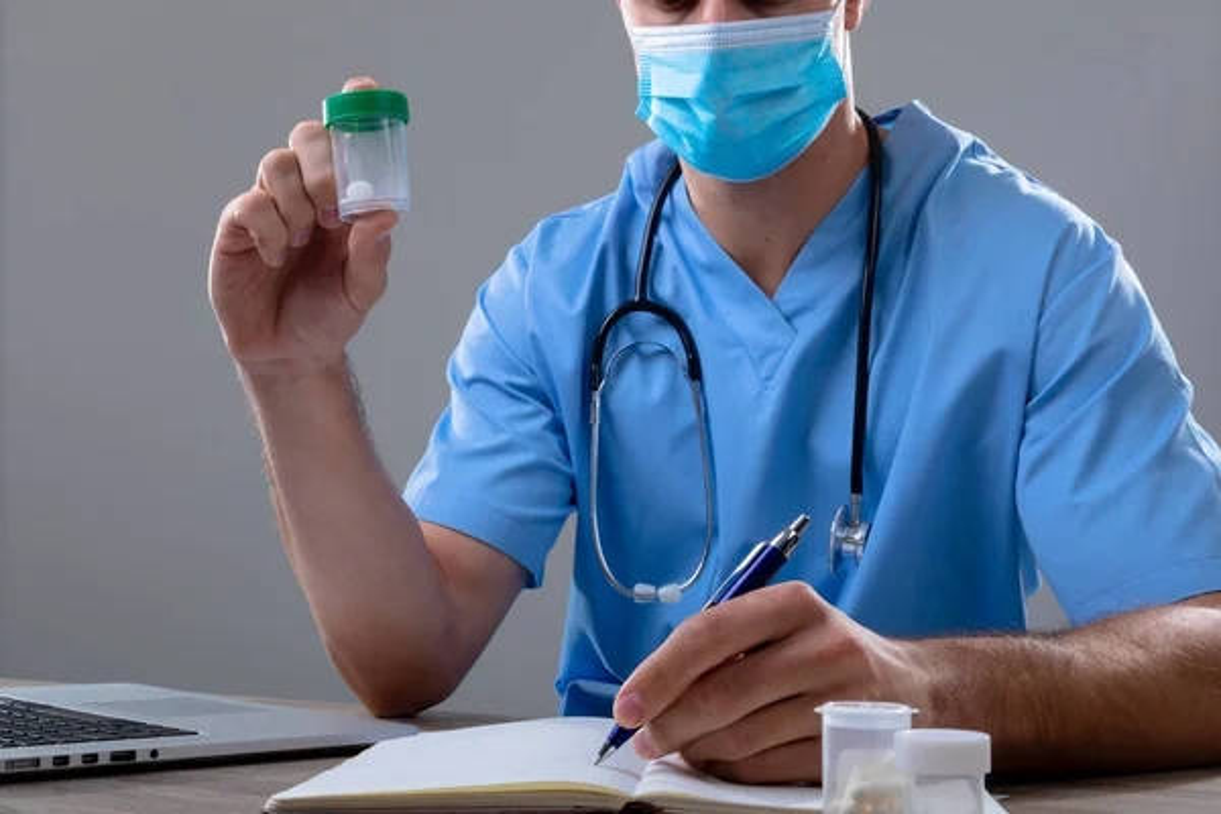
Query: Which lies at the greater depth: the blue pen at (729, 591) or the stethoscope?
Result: stethoscope
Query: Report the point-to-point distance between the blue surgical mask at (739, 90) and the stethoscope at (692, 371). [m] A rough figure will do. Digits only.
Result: 0.2
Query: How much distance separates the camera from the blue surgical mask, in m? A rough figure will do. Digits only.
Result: 1.5
